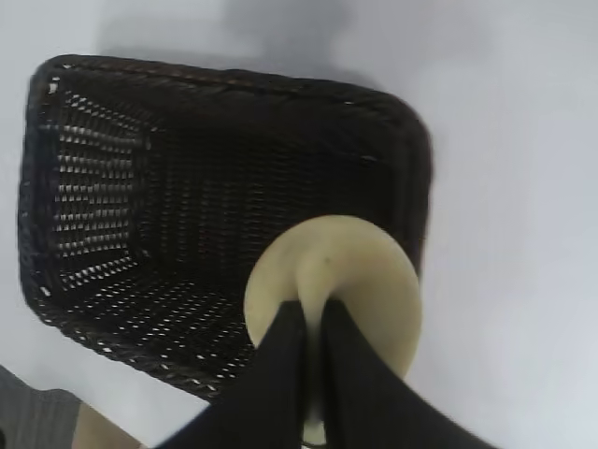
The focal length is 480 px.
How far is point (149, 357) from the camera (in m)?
0.309
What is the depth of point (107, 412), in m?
0.469
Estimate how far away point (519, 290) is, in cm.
30.9
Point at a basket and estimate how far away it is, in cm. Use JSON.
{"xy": [164, 173], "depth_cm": 42.0}
